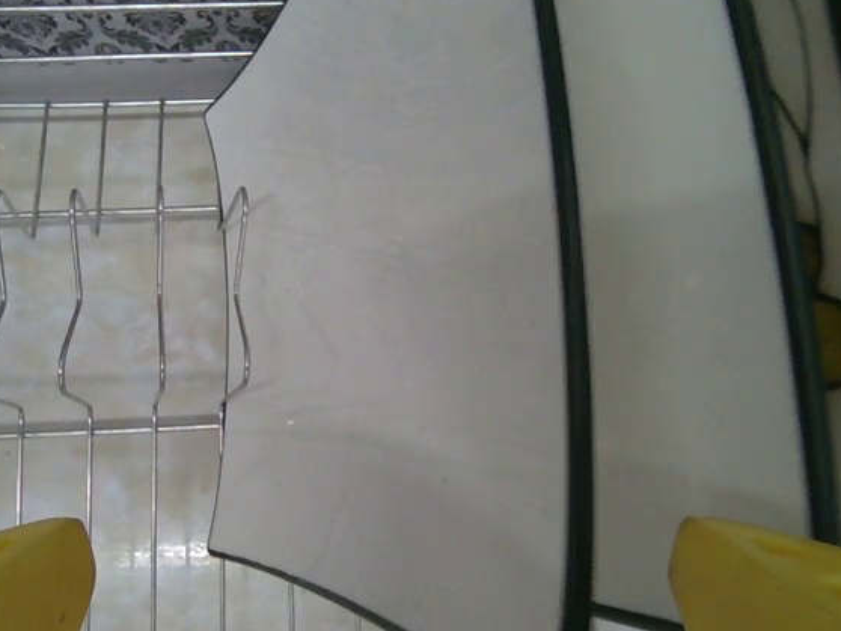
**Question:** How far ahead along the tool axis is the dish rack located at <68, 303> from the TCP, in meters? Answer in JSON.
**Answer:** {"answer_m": 0.22}

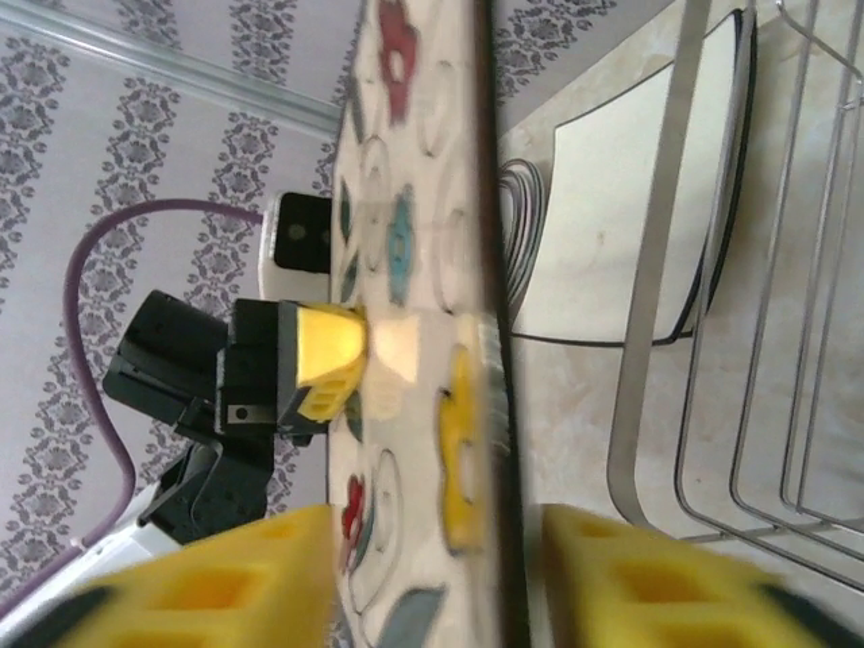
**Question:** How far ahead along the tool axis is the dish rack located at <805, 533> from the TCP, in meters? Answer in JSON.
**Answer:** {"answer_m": 0.11}

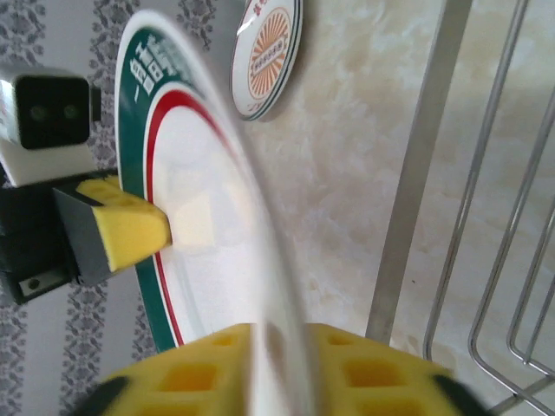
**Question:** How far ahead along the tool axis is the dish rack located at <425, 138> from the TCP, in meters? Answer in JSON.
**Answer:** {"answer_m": 0.06}

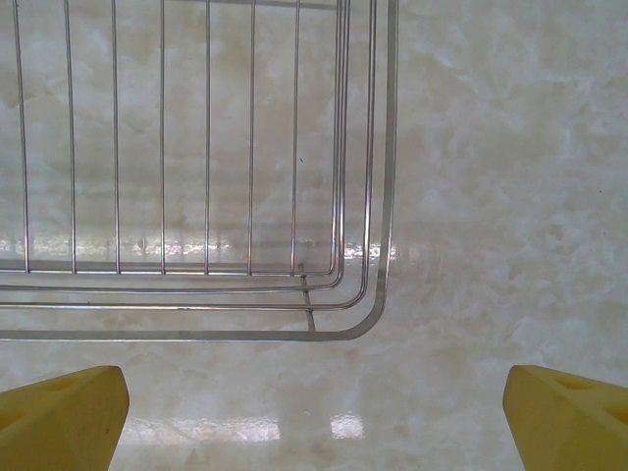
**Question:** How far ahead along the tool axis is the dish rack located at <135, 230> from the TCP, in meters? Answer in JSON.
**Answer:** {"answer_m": 0.19}

